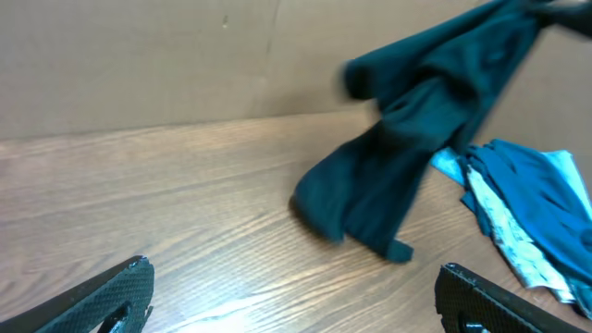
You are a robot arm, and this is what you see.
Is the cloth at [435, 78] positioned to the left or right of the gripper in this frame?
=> The side of the gripper that the cloth at [435, 78] is on is the right.
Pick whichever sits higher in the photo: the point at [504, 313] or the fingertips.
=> In the photo, the fingertips appear higher than the point at [504, 313].
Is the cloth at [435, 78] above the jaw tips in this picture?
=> Yes.
